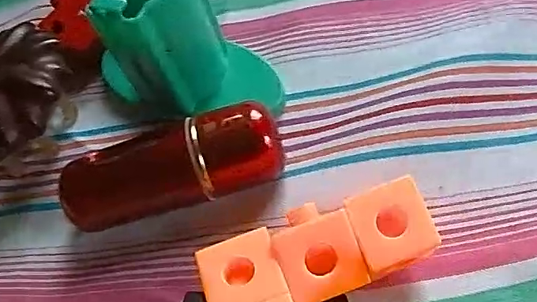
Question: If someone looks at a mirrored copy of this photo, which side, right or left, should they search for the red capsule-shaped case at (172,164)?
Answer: Right

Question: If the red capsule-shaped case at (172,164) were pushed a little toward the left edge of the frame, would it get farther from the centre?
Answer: Yes

